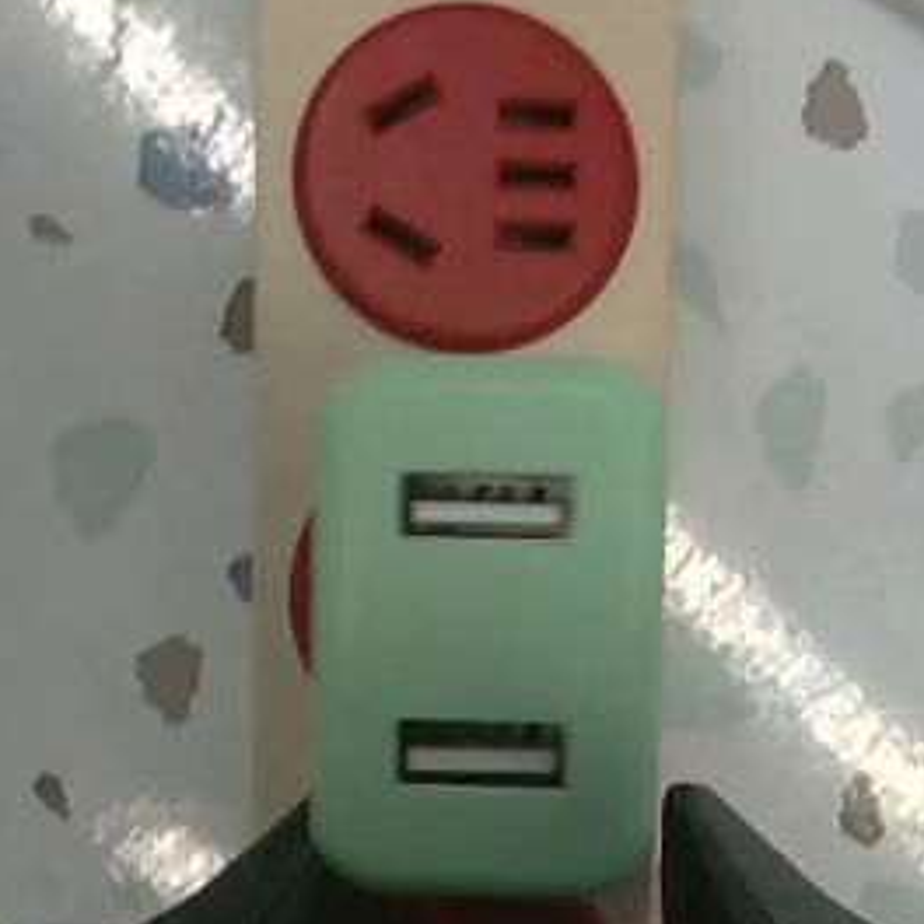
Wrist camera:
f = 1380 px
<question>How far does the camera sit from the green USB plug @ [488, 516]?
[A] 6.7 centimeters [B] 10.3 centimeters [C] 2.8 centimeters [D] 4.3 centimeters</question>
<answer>B</answer>
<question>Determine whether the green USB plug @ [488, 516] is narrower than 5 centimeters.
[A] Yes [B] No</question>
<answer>A</answer>
